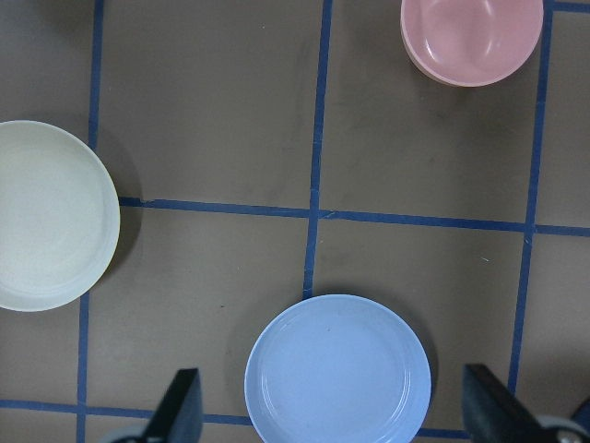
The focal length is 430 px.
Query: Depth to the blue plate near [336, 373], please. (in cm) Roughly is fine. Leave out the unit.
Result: 49
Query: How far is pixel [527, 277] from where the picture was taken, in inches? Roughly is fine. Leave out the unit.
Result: 19
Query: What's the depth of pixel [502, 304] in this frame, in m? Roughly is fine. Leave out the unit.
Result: 0.48
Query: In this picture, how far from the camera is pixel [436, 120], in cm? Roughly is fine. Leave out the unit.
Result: 47
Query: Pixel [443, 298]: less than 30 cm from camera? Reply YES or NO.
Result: NO.
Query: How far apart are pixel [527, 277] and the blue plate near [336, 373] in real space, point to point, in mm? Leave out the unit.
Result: 242
